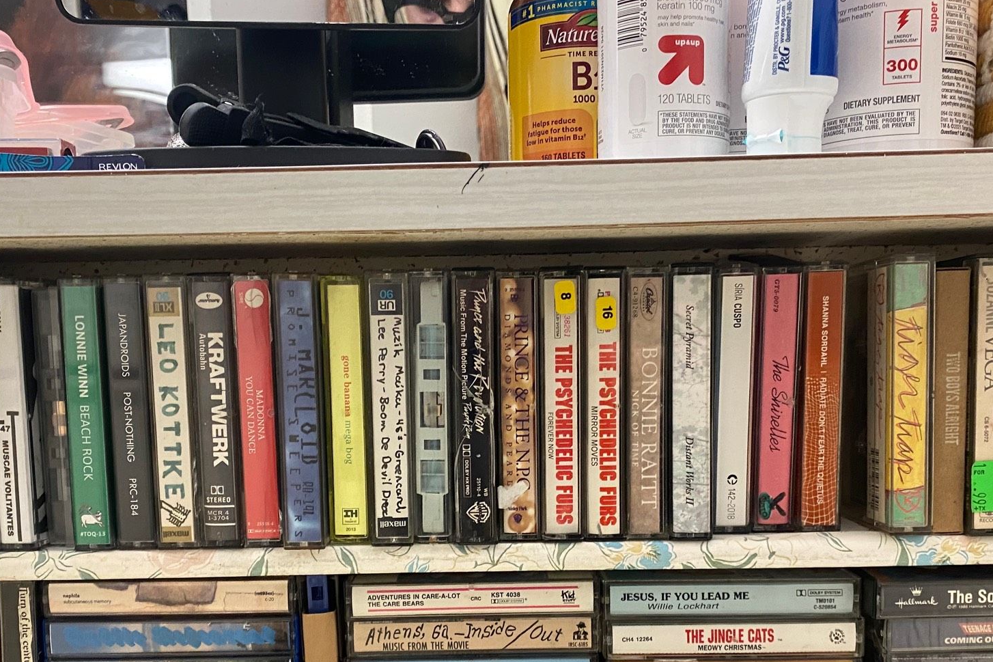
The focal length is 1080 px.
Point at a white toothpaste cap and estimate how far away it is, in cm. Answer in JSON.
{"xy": [785, 122], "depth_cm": 42.5}
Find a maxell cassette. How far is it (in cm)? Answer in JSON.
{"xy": [388, 406], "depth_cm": 45.3}
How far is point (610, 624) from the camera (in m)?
0.47
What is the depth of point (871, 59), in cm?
42.9
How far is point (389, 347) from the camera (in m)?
0.45
